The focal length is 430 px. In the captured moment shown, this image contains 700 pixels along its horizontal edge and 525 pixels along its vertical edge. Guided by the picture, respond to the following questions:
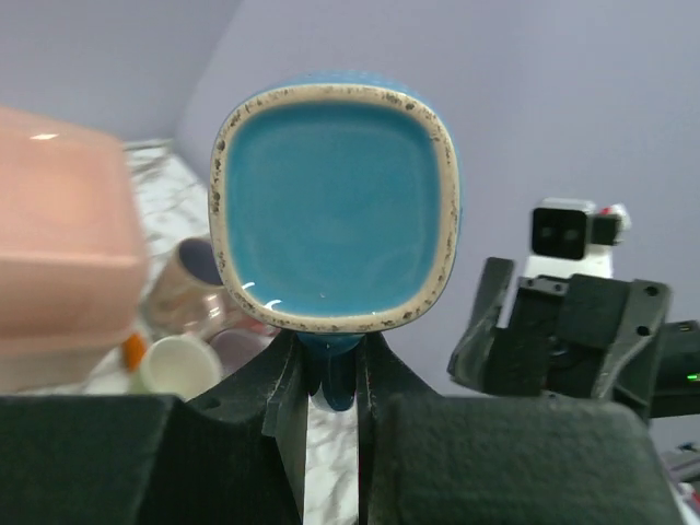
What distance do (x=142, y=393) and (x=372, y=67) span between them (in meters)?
0.562

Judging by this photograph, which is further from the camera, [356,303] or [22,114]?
[22,114]

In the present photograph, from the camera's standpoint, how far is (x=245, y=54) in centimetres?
76.0

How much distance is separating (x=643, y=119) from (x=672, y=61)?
0.068 m

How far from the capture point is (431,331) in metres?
0.775

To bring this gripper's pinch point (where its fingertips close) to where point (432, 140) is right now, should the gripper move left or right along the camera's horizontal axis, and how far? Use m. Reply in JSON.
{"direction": "right", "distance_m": 0.022}

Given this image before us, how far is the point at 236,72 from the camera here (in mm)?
779

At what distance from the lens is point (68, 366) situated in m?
0.434

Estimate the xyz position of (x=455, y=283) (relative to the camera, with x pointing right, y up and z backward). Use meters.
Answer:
(0.172, -0.027, -0.726)

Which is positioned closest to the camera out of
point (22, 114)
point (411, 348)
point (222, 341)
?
point (22, 114)

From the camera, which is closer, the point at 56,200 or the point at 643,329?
the point at 643,329

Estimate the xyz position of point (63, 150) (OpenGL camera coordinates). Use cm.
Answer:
(-27.4, 11.1, -40.0)

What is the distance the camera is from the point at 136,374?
44.4cm

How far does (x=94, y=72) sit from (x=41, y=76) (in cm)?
7.4

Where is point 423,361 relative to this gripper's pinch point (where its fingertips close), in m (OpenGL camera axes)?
(0.138, -0.156, -0.653)

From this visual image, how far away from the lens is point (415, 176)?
3.44 inches

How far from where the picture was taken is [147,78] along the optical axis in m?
0.715

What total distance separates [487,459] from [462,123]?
66.9 centimetres

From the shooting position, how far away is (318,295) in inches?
3.65

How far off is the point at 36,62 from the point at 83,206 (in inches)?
13.17

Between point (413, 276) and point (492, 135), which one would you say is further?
point (492, 135)

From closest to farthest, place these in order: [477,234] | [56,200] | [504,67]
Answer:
[56,200]
[504,67]
[477,234]

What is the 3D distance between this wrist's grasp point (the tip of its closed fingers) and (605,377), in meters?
0.159

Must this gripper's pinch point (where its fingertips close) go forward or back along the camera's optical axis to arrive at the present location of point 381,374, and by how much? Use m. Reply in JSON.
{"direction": "back", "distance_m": 0.059}

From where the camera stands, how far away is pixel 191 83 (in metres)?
0.802

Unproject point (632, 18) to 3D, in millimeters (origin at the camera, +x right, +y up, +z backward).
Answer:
(338, 303, -514)

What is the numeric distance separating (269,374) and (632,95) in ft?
2.065
